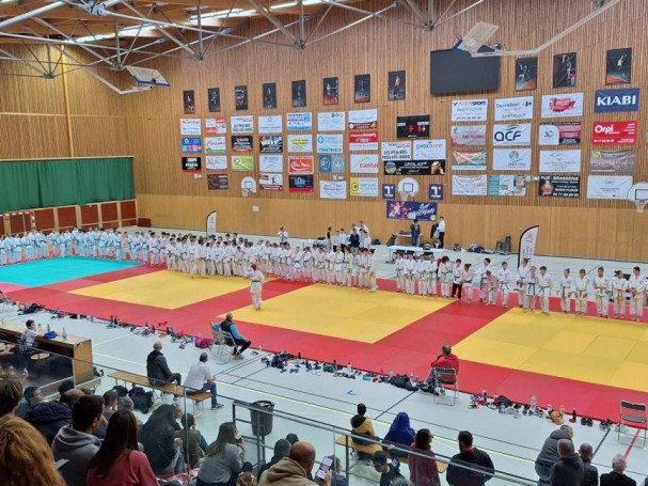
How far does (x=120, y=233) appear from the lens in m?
29.6

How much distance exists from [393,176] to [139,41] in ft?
55.8

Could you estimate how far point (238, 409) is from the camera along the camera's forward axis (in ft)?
22.5

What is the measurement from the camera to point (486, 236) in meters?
27.1

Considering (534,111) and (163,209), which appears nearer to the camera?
(534,111)

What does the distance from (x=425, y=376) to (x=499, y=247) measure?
46.8 feet

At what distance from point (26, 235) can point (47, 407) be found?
87.6 feet

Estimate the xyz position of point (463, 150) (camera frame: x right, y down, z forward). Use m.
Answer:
(5.70, -3.78, 27.16)

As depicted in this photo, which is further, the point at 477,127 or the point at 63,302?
the point at 477,127

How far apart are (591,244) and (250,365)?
52.9 feet

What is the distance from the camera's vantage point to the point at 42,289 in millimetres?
22075

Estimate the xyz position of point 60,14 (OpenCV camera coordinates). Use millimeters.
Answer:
(-10011, -8669, 25169)

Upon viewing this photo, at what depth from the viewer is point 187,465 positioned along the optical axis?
7087 millimetres

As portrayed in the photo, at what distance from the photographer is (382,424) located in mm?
10998

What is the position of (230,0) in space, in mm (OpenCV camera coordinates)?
(-3664, -9441, 25916)

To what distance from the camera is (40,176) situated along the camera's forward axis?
3401cm

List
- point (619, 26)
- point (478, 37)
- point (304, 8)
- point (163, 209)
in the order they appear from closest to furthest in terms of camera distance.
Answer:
point (478, 37) < point (619, 26) < point (304, 8) < point (163, 209)

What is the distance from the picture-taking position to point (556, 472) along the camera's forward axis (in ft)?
23.3

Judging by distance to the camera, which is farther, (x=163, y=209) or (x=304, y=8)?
(x=163, y=209)

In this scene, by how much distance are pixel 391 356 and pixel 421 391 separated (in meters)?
2.31

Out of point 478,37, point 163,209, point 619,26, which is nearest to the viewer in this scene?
point 478,37

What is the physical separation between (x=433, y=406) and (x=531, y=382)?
2407mm

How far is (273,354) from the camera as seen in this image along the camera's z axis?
1486 centimetres
